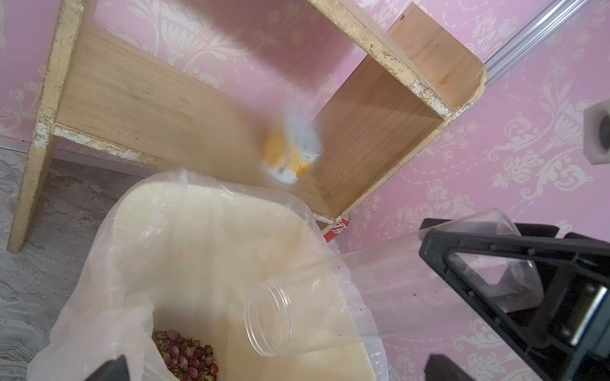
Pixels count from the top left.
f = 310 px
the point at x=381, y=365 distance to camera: 0.272 meters
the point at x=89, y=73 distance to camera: 0.325 meters
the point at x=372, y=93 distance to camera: 0.502 meters
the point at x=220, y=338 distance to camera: 0.405 meters
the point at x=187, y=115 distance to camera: 0.401 meters
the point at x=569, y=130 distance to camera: 0.645 meters
